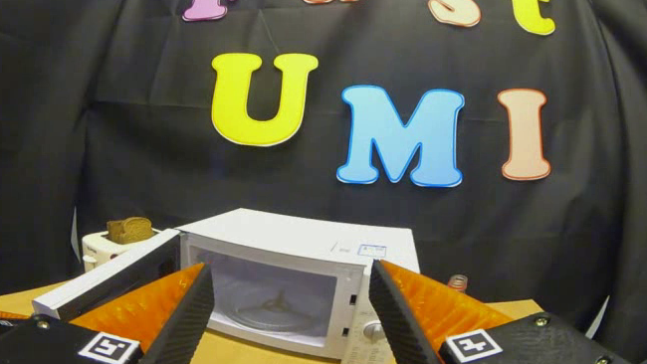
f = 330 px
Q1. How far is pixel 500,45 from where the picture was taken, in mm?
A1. 816 mm

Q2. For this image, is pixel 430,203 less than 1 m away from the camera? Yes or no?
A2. yes

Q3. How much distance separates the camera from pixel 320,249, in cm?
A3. 51.0 cm

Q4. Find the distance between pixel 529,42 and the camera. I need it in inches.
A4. 31.2 in

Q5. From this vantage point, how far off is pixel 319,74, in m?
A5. 0.902 m

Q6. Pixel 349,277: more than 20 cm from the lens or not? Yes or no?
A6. yes

